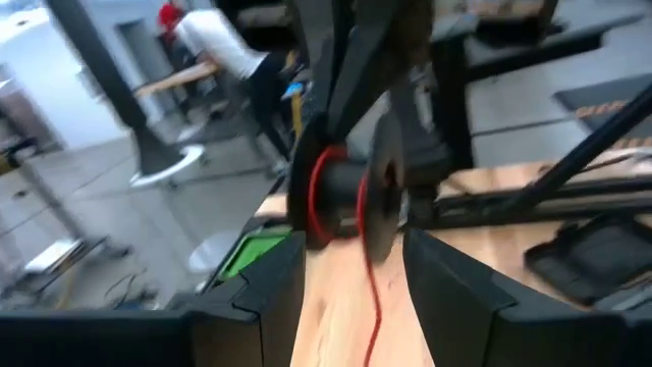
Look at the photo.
In the wrist cam view, is the small black reel up or down from where the gripper points, and by how much? Answer in inches.
0.3 up
How far must I push the gripper forward so the fingertips line up with the small black reel? Answer in inches. Number only.
1.1
